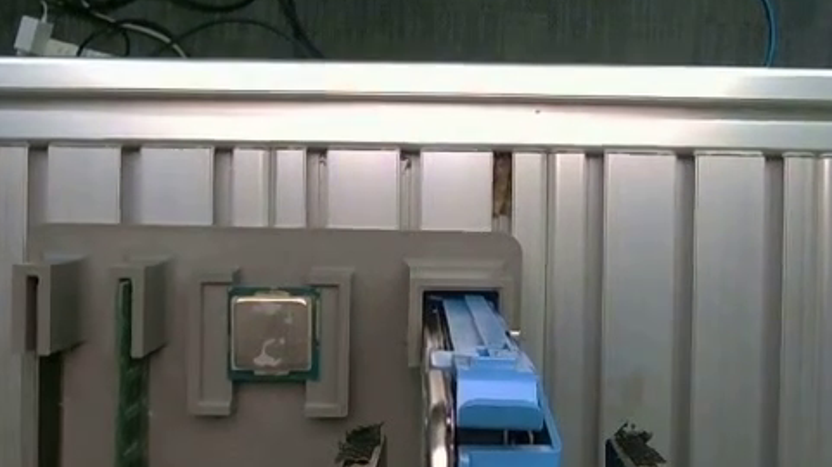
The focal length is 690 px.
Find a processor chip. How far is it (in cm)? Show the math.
Position in the image: (272, 320)
Edge pixels: (272, 289), (272, 377)
Size in the image = 377 − 289 = 88 px
Physical size ≈ 3.6 cm
Depth = focal length × physical size ÷ size in the image = 690 × 3.6 ÷ 88 = 28.2 cm
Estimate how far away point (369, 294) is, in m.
0.284
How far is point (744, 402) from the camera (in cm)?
29.6
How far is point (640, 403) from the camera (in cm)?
29.5
